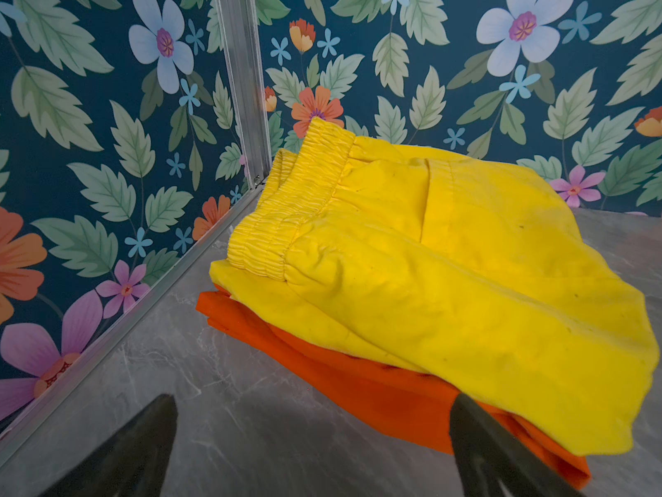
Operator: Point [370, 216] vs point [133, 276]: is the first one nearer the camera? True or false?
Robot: True.
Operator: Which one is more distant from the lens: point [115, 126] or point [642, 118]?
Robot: point [642, 118]
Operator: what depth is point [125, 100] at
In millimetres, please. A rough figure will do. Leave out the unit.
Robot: 269
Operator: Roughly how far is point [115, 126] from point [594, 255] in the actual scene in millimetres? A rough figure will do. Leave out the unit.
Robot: 428
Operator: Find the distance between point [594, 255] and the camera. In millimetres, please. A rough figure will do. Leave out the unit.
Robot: 216
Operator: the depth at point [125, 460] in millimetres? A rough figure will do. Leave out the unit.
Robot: 62
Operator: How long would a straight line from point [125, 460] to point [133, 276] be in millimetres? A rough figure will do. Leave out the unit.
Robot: 306
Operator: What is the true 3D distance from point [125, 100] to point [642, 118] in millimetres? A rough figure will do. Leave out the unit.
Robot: 577
